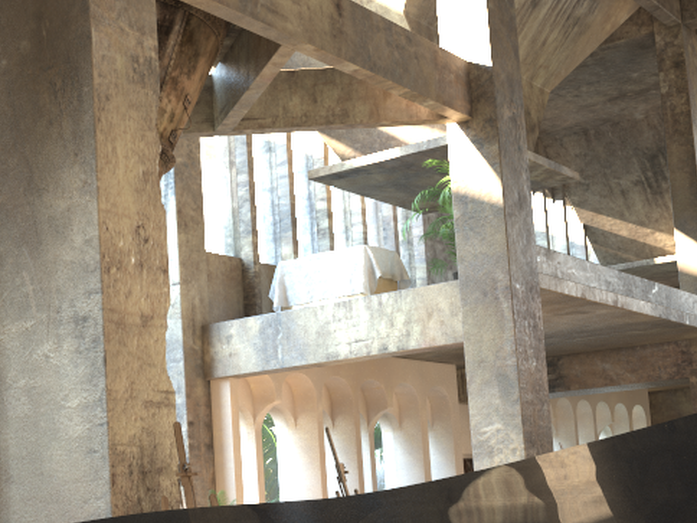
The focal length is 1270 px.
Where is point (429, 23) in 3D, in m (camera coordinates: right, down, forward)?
(1.06, -3.13, 17.22)

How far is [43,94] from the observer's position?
7976 millimetres

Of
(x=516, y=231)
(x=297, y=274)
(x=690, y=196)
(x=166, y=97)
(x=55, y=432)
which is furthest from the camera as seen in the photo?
(x=690, y=196)

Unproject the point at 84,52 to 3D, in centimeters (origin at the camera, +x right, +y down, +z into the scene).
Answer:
(-163, -128, 781)

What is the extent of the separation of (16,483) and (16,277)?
130 centimetres

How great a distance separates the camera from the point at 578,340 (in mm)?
19256

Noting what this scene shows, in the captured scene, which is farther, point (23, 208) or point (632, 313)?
point (632, 313)

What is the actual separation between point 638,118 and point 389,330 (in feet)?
40.7

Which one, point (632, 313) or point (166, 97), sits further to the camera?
point (632, 313)

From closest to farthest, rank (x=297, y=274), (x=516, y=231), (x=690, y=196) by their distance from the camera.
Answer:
1. (x=516, y=231)
2. (x=297, y=274)
3. (x=690, y=196)

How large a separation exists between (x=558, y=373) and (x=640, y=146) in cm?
679

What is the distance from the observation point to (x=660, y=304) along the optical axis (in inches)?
718

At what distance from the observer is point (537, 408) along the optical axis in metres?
13.7

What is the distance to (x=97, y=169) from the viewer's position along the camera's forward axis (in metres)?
7.64

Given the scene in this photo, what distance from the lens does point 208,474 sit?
16.0m

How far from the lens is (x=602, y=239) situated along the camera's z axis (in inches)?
1095

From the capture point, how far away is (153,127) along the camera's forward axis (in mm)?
8148

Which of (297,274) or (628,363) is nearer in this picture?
(297,274)

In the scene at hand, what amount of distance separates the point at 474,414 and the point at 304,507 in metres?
12.7

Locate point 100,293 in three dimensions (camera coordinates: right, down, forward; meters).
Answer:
(-1.49, 0.19, 7.50)

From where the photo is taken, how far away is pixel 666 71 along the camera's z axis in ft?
68.2

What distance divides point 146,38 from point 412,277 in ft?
45.1

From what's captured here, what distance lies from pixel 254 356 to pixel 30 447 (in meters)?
8.26
